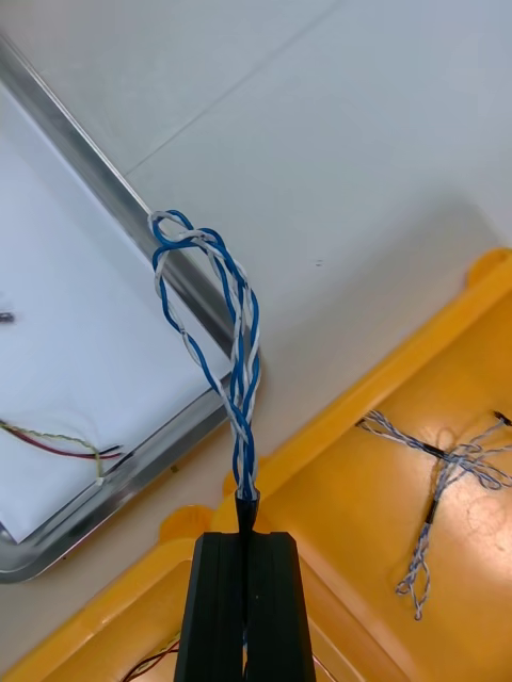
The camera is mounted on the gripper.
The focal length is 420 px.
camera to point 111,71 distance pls It's roughly 11.9 in from the lens.
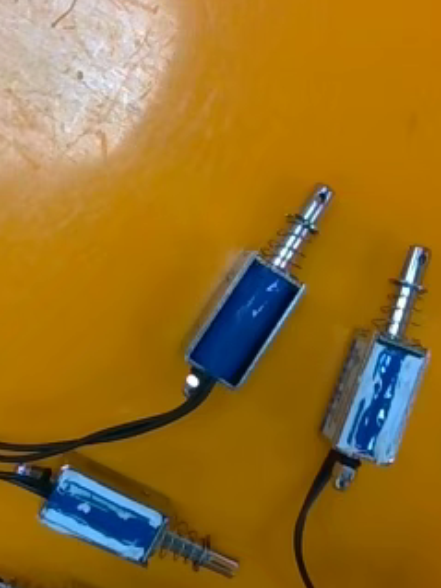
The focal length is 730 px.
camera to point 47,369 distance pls It's roughly 6.9 in from the lens.
